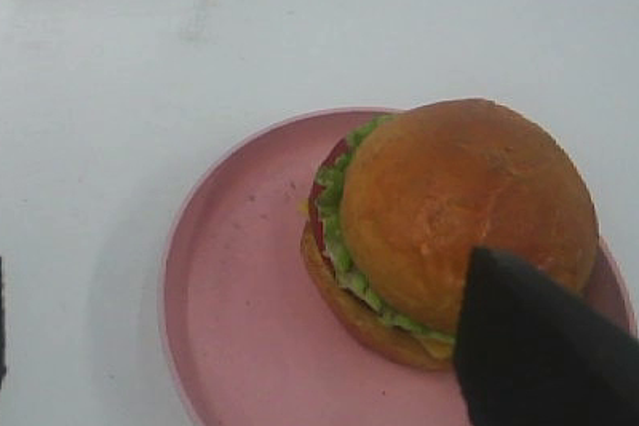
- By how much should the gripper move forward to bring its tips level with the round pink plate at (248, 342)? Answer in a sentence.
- In the pointing direction, the distance still to close between the jaws and the round pink plate at (248, 342) is 204 mm.
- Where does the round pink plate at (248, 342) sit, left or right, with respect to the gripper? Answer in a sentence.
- To bring the tool in line with the round pink plate at (248, 342), nudge it right.
